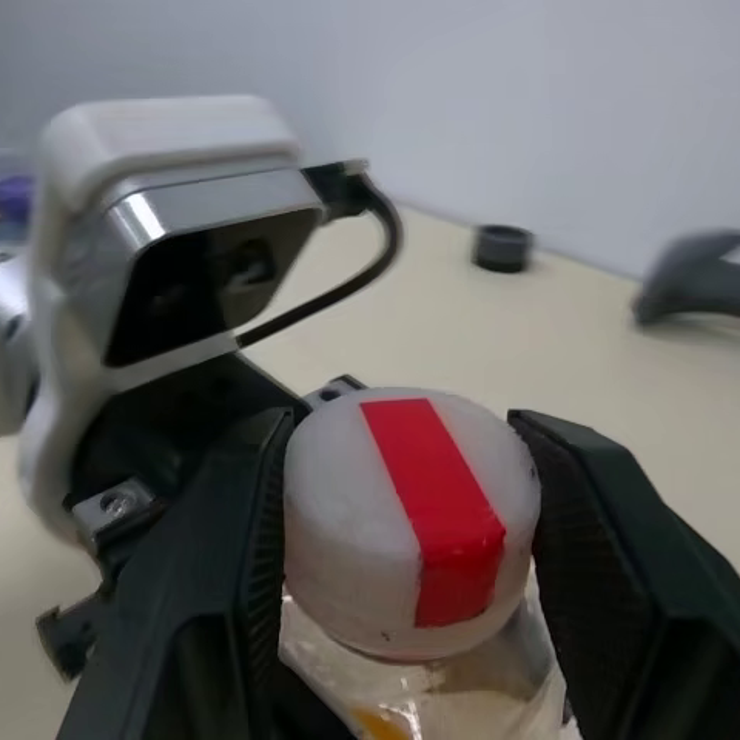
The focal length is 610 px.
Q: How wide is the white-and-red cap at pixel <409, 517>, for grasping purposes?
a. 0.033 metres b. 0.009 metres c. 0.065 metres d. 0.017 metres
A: a
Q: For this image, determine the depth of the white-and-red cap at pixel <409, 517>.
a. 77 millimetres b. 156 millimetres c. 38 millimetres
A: a
